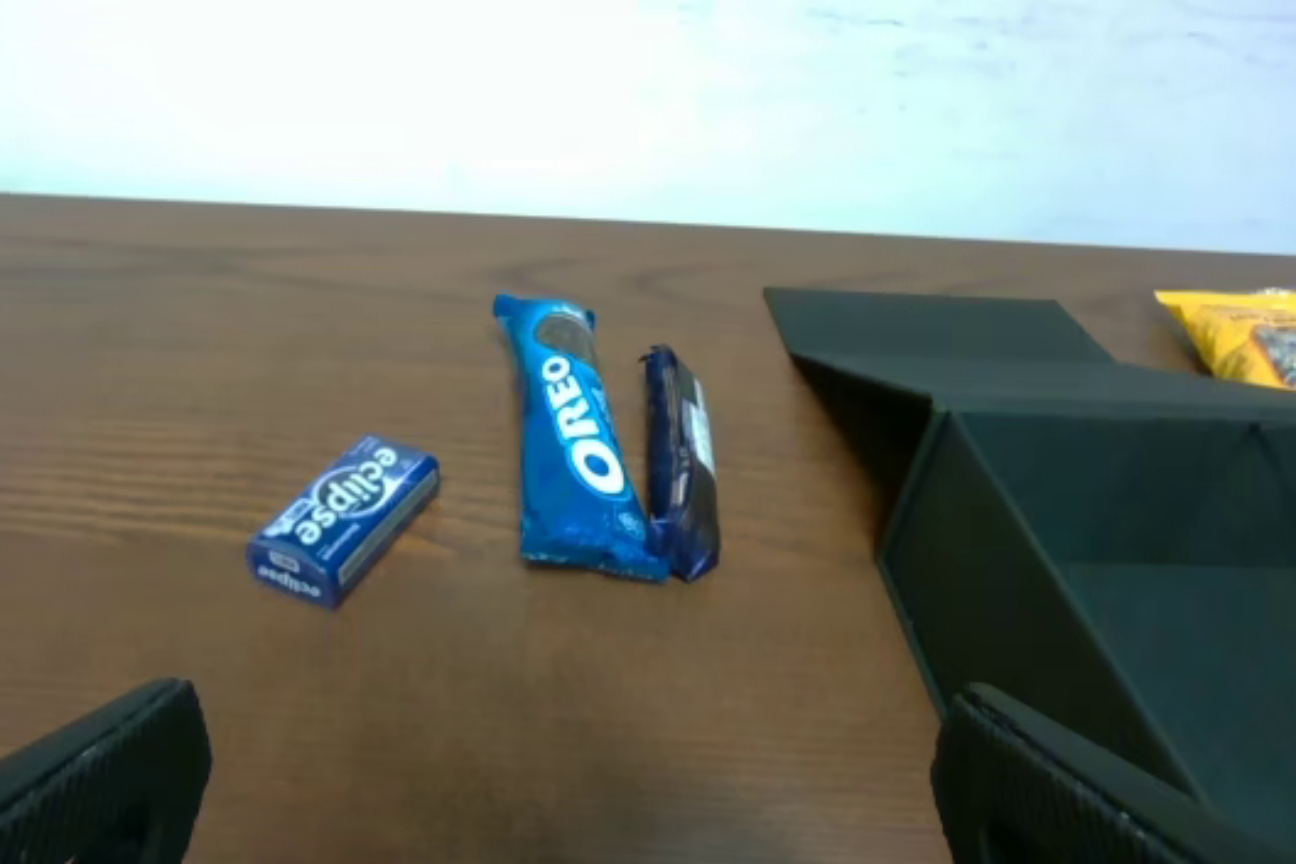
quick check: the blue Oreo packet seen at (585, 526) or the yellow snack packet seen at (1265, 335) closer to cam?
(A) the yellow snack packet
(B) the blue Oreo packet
(B) the blue Oreo packet
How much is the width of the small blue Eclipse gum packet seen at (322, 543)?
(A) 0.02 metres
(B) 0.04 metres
(B) 0.04 metres
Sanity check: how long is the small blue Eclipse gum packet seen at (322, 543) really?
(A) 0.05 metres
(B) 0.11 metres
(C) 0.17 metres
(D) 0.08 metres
(D) 0.08 metres
